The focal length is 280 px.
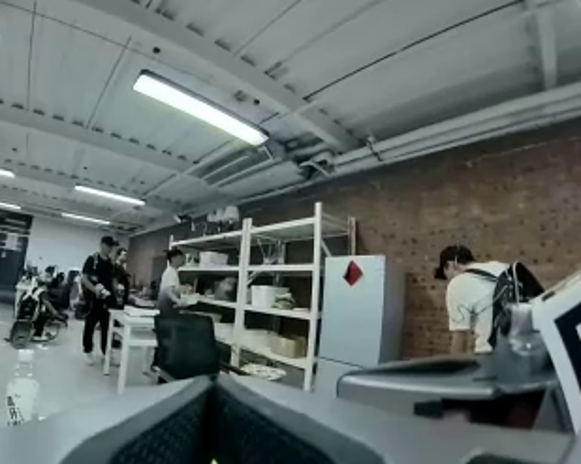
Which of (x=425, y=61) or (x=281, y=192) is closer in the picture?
(x=425, y=61)

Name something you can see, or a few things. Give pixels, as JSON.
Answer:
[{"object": "clear bottle", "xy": [25, 386]}]

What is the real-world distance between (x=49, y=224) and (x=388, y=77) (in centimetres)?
597.2

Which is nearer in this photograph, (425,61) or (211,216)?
(425,61)

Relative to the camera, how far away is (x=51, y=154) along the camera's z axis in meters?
3.17

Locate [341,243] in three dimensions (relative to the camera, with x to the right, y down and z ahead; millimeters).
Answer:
(546, 120, 3146)

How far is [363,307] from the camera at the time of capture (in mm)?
2218

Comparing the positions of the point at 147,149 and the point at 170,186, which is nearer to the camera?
the point at 147,149

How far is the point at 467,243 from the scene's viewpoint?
2.40m

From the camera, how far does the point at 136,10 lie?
4.473 ft

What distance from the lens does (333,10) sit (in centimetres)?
165.0

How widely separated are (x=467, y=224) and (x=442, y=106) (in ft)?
3.64

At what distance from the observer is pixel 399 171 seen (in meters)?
2.92

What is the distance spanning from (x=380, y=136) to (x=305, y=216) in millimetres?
1263

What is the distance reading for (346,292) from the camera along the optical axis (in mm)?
2331

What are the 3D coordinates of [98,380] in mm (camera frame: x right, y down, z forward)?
(-1979, 1658, 2369)

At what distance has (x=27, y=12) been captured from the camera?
113.3cm

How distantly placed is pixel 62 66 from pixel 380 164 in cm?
312.6
